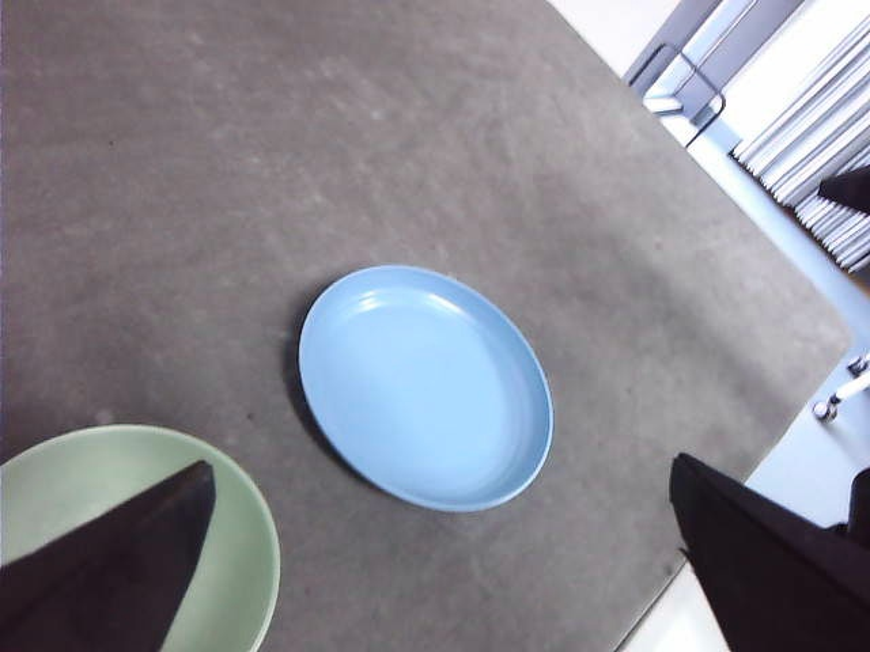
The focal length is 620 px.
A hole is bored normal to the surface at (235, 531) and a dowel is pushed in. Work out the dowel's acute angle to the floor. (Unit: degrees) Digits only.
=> 38
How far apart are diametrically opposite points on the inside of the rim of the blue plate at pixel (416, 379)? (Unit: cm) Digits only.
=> 19.0
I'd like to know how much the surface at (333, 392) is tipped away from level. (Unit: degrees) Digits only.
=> 12
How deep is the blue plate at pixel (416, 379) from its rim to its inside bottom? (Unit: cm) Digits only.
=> 1.9
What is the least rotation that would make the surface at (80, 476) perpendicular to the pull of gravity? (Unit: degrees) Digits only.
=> 61
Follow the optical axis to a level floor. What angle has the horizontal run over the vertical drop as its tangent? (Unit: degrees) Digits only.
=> 45
